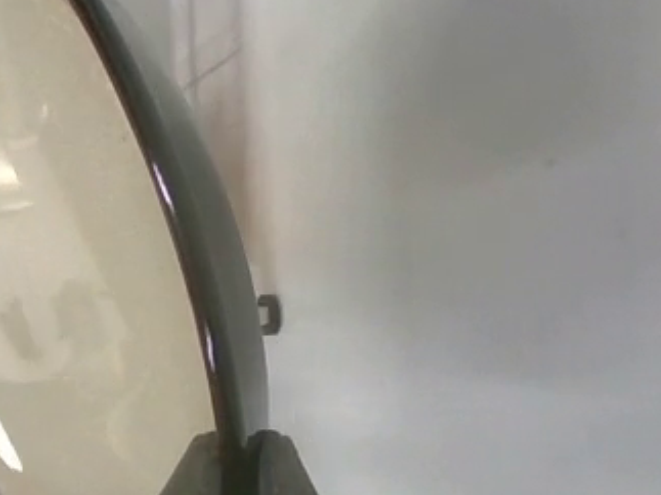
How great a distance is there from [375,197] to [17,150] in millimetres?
197

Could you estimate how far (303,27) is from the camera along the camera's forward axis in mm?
415

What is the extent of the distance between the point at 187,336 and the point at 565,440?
0.16 meters

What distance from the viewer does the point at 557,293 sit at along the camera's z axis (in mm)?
263

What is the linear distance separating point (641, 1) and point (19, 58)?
168 millimetres

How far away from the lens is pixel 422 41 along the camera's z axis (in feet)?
1.07

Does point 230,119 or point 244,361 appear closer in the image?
point 244,361

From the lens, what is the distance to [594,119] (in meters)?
0.25

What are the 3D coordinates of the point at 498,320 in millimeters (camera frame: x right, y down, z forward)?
(59, 26, 288)

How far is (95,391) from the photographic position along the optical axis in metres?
0.19

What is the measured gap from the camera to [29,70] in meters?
0.17

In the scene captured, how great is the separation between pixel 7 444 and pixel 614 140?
0.20 m

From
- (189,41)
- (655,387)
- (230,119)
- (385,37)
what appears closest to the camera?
(655,387)

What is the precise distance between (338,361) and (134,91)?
28.3cm

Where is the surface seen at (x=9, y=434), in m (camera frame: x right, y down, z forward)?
(-0.098, 0.056, 0.229)

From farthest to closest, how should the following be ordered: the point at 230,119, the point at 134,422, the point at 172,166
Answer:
the point at 230,119, the point at 134,422, the point at 172,166

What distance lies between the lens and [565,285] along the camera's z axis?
260 millimetres

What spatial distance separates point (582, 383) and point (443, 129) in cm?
11.2

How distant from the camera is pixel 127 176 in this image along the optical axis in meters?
0.15

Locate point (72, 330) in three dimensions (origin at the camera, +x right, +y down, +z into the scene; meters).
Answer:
(-0.062, 0.020, 0.187)

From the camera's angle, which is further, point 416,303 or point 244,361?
point 416,303

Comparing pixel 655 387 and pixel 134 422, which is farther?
pixel 655 387

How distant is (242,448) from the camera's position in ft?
0.40
